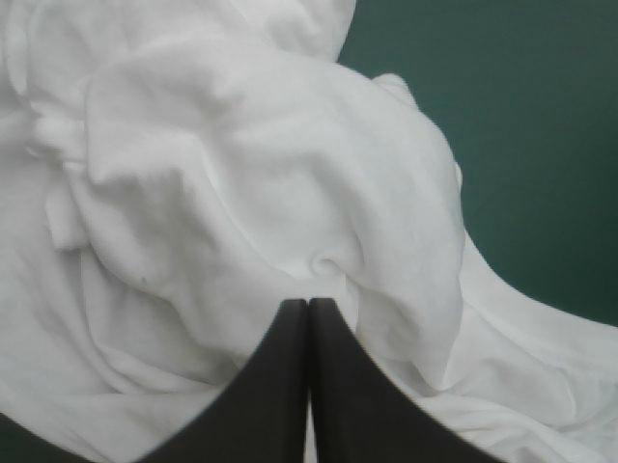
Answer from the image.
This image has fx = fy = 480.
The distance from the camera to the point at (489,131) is 23.4 cm.
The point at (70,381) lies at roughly 22.3 cm from the camera.
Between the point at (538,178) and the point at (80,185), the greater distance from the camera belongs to the point at (538,178).
